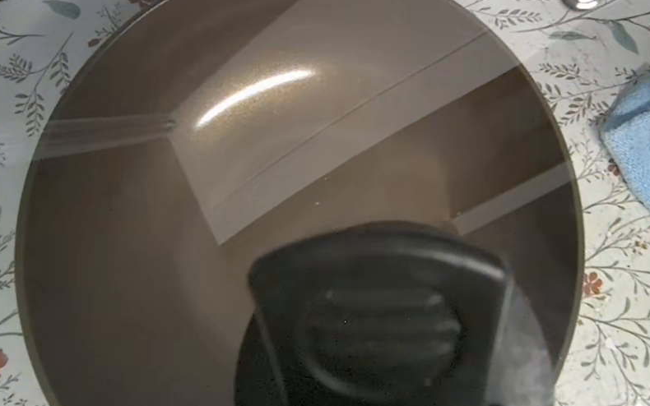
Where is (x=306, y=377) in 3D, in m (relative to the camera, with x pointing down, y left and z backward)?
(0.023, 0.002, -0.085)

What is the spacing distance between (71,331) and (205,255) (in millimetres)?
91

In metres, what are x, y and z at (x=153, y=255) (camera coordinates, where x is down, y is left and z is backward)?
(0.028, 0.105, -0.369)

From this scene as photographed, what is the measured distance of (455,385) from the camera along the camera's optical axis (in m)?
0.082

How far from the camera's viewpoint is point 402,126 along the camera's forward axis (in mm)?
380

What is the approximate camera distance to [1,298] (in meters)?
0.385

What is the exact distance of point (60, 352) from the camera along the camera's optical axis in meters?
0.305

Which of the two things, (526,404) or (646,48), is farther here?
(646,48)

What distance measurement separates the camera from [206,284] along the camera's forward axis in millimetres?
380

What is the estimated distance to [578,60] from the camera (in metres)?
0.430

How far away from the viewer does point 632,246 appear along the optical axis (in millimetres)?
397

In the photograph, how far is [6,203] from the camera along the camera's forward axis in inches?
15.67

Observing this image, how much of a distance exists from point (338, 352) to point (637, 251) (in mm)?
390

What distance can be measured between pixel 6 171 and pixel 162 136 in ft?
0.374

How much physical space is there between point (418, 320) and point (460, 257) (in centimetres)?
1.0

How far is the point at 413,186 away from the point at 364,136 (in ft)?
0.161

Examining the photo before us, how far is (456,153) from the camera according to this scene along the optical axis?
365 millimetres

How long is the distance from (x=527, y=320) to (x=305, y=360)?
36 mm

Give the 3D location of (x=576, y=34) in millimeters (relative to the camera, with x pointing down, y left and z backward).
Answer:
(-133, -214, -436)
